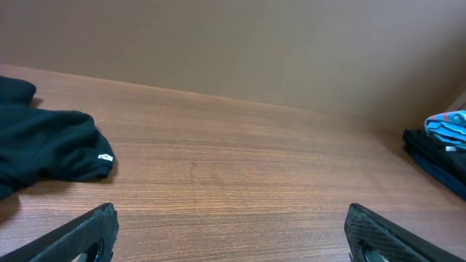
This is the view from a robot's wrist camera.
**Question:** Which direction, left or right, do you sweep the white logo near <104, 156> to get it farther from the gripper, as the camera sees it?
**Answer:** Left

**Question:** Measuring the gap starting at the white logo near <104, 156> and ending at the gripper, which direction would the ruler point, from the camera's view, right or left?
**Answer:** Right

